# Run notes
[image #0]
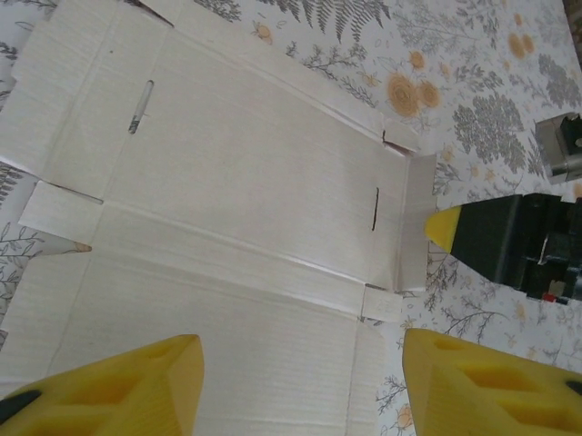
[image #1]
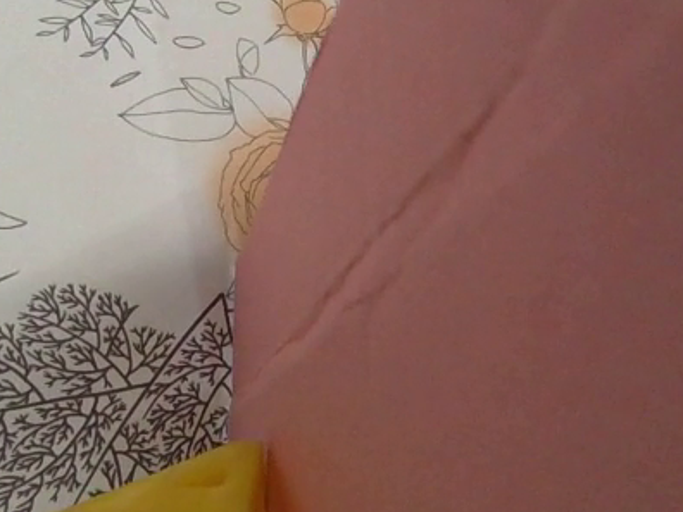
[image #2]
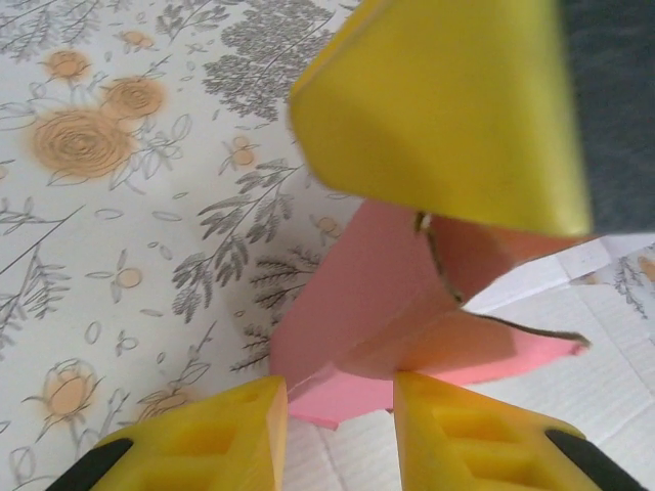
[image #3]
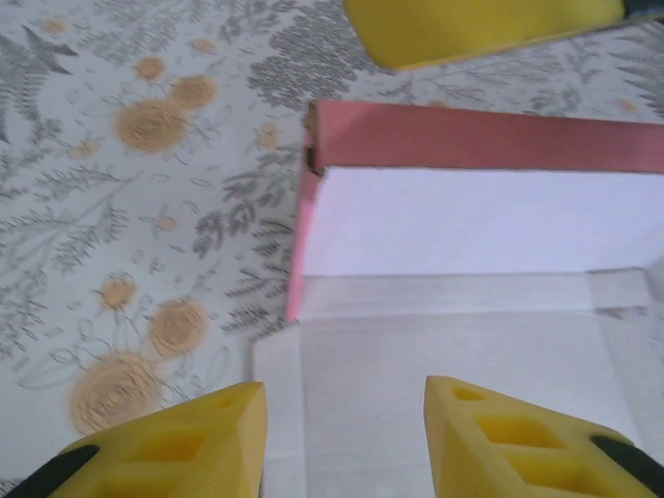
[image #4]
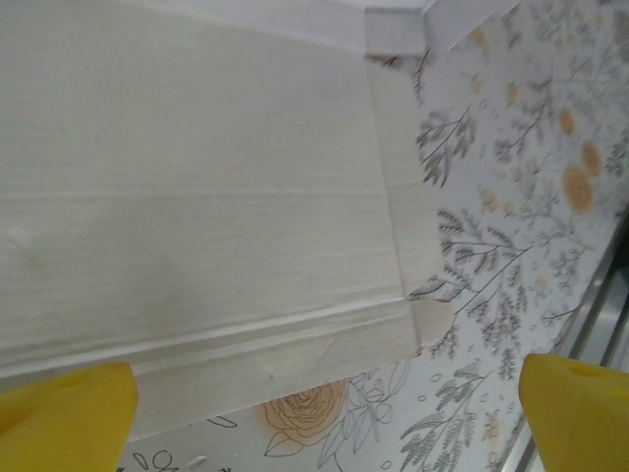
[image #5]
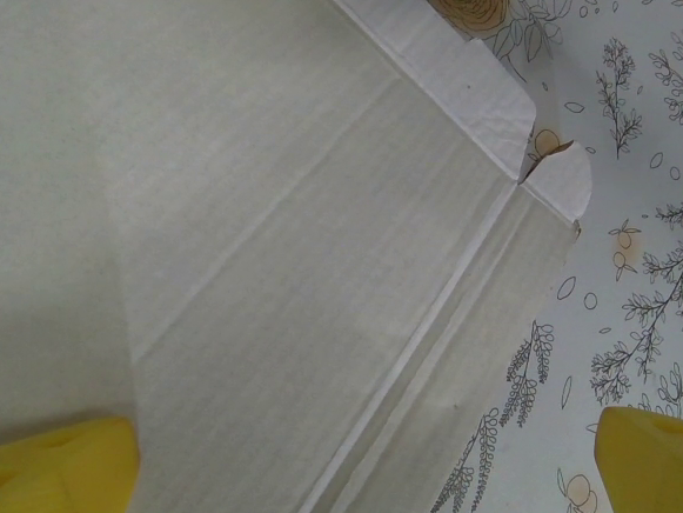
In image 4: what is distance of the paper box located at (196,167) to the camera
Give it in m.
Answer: 0.150 meters.
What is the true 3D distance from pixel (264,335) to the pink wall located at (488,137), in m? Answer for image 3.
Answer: 0.150 meters.
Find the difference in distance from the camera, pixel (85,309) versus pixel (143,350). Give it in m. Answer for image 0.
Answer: 0.104 meters.
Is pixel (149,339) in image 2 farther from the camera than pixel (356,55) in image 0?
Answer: No.
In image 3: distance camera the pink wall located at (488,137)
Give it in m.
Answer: 0.131 meters.
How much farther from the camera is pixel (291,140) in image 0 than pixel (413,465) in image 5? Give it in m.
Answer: 0.153 meters.
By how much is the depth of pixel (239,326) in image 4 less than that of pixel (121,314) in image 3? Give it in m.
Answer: 0.064 meters.
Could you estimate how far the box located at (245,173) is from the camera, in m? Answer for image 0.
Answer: 0.249 meters.
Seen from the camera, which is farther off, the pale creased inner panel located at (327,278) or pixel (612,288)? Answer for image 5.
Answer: Pixel (612,288).
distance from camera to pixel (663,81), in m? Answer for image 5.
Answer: 0.197 meters.
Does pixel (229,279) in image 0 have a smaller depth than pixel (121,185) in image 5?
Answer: No.
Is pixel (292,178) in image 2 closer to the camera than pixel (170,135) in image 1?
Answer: No.
